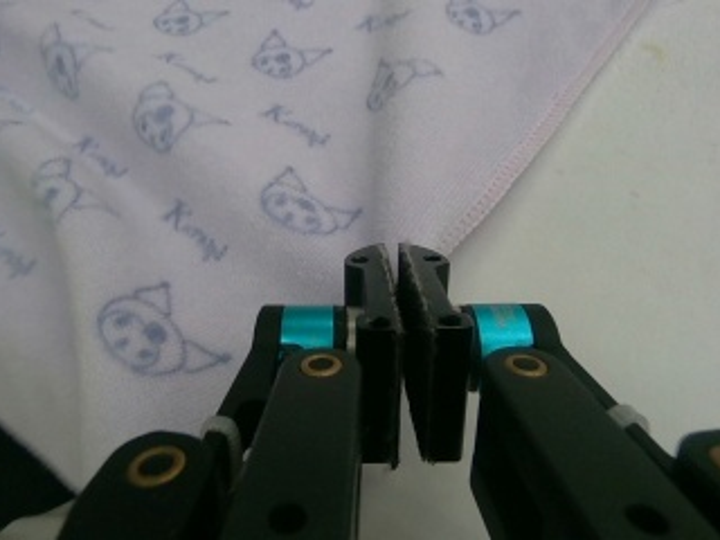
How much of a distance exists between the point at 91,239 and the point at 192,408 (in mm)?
59

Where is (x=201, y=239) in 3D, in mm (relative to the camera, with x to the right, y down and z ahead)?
(-42, -8, 128)

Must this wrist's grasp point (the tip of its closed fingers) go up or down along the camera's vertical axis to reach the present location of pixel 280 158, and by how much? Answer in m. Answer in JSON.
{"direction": "up", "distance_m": 0.040}

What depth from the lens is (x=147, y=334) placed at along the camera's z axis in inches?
4.29

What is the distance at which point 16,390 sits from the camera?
0.348ft

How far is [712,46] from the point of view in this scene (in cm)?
17.5

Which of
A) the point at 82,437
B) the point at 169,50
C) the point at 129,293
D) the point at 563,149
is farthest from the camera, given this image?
the point at 169,50

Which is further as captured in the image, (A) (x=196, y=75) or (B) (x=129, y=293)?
(A) (x=196, y=75)

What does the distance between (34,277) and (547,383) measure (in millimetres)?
129

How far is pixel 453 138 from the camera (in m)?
0.144

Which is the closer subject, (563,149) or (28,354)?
(28,354)

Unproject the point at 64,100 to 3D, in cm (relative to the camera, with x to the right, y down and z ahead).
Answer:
(-10.4, -6.0, 16.6)

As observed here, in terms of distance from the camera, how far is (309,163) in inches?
5.73

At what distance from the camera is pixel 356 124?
156 mm

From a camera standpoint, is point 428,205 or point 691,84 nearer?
point 428,205

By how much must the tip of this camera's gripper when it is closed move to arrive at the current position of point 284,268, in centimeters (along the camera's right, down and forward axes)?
(-2.3, -0.7, 0.8)

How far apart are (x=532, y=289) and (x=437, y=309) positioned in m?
0.061

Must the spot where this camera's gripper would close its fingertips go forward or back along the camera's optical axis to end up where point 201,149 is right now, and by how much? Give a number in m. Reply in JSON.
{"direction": "forward", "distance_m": 0.031}

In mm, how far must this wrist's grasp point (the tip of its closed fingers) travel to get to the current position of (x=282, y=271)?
25

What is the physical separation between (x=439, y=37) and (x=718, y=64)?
0.311 feet

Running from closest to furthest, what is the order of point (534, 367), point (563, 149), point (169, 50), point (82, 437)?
point (534, 367)
point (82, 437)
point (563, 149)
point (169, 50)

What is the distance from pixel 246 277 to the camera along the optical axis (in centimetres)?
12.0

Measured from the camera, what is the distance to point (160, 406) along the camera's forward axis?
99 mm

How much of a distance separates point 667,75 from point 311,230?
136 millimetres

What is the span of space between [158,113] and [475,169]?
102 mm

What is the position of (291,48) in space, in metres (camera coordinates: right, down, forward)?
(-0.025, -0.081, 0.177)

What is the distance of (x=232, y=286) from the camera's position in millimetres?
118
